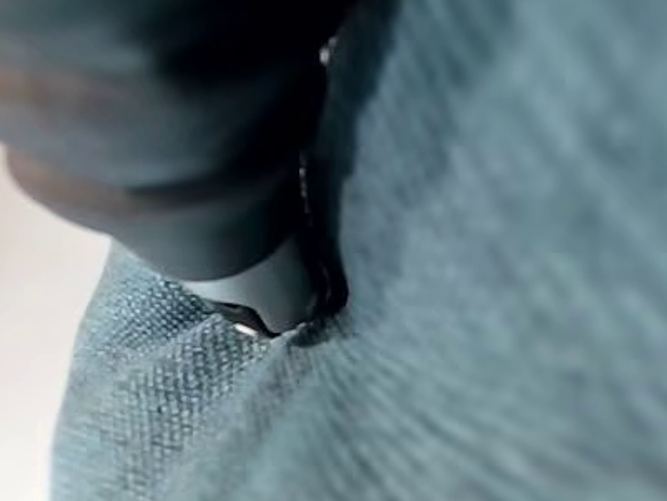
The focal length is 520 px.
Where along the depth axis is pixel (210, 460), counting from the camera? 9 cm
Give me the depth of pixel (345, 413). 7 cm
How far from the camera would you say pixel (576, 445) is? 5 cm
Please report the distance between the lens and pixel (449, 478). 6 cm
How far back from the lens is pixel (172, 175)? 7 cm
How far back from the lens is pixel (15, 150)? 7 cm
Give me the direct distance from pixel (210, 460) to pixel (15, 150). 6 cm
